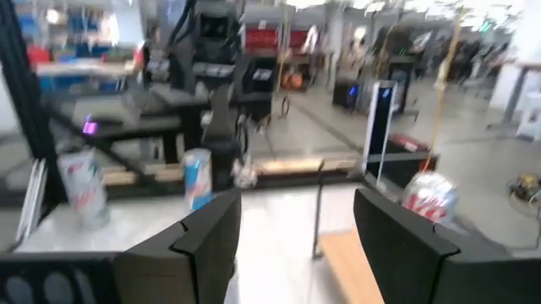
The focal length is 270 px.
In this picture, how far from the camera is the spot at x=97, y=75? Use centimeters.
About 216.2 centimeters.

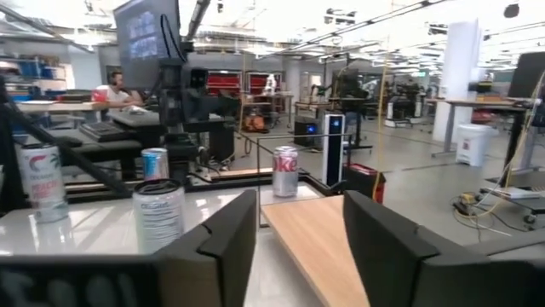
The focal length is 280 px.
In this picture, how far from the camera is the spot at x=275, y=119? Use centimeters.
About 512.7 centimeters.

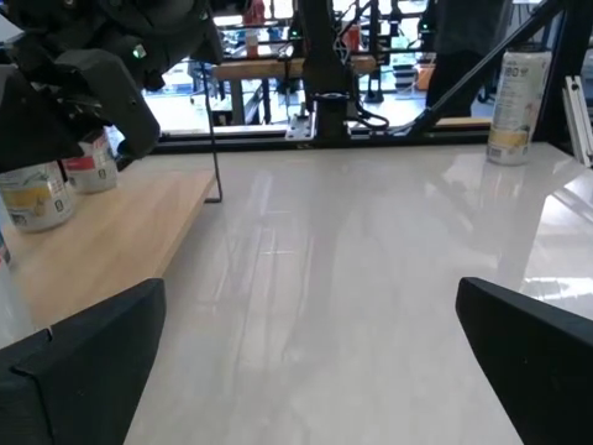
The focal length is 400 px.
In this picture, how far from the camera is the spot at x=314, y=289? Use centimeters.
About 37.5 centimeters.

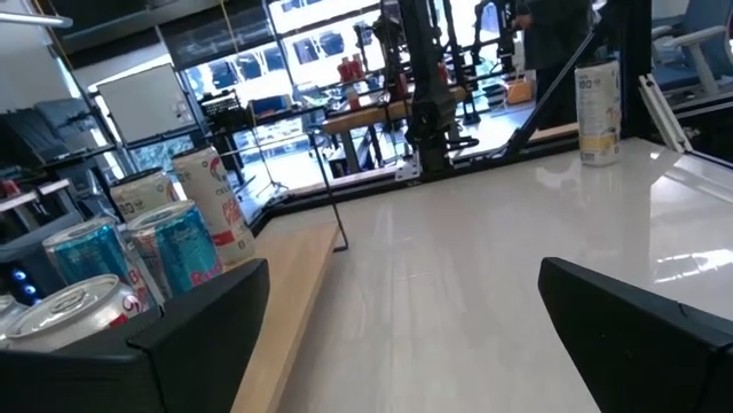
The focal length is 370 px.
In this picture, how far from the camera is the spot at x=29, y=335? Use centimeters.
About 19.2 centimeters.

